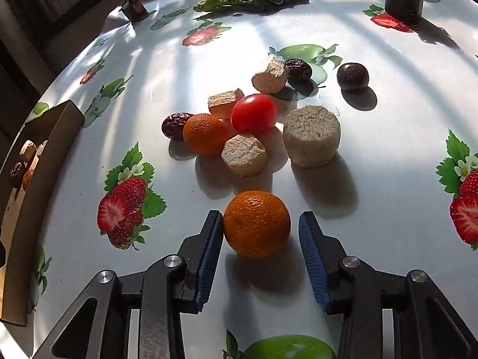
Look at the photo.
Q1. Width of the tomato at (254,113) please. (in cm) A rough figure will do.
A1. 3 cm.

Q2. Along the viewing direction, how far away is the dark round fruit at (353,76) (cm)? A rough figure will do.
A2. 16 cm.

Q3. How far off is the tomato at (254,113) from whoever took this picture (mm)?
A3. 150 mm.

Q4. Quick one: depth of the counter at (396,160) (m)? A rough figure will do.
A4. 0.13 m.

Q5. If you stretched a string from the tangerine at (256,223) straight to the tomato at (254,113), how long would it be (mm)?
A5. 75 mm.

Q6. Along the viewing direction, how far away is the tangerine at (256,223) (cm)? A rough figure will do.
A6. 10 cm.

